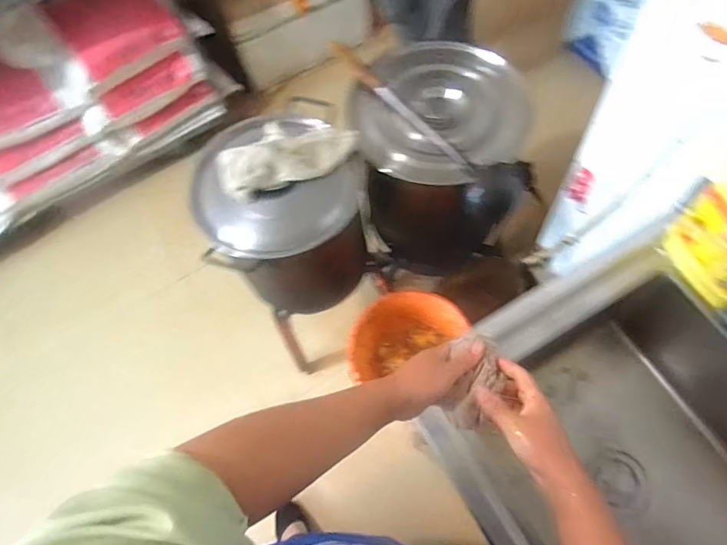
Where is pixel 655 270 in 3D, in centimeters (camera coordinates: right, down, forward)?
(46.4, -0.3, 71.1)

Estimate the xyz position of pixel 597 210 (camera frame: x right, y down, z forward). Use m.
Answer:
(0.516, -0.135, 1.007)

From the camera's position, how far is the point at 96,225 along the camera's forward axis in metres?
1.916

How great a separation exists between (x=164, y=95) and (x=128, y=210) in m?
0.481

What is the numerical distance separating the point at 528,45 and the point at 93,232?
1980 millimetres

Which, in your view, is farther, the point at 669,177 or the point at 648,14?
the point at 669,177

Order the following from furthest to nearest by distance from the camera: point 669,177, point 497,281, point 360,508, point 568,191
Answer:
1. point 497,281
2. point 360,508
3. point 568,191
4. point 669,177

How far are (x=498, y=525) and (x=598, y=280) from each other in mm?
390

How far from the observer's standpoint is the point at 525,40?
2103mm

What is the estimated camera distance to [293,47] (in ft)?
6.408

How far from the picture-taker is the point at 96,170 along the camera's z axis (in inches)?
70.39

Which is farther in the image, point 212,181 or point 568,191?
point 568,191

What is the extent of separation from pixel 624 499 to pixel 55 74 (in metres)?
1.863

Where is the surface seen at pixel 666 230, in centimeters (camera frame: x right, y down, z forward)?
(49.3, -6.7, 73.1)

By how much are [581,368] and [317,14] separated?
165.5 cm

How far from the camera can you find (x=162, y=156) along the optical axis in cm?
186.4

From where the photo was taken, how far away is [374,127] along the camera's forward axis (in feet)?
3.497

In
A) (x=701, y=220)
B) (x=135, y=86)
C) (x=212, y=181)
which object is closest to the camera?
(x=701, y=220)

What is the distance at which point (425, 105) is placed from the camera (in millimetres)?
1036

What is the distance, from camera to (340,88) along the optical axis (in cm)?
124.8

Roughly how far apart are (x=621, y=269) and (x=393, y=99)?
0.605 m

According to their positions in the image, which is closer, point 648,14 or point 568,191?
point 648,14

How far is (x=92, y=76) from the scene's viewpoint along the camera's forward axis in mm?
1585
